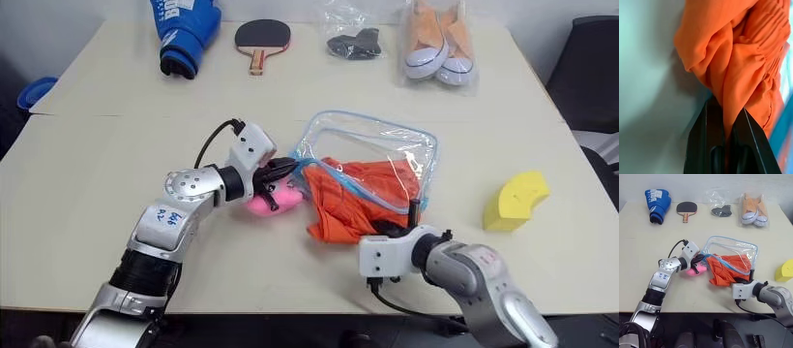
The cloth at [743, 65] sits 0.071 m from the camera.
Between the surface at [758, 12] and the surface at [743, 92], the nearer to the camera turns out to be the surface at [743, 92].
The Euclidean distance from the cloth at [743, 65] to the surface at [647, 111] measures 0.057 m.
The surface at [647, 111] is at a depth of 0.080 m.
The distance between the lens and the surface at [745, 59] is 0.074 m.
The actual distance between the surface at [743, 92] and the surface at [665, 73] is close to 0.046 m.
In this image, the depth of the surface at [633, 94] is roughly 0.076 m.
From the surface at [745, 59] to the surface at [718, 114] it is 0.032 m.
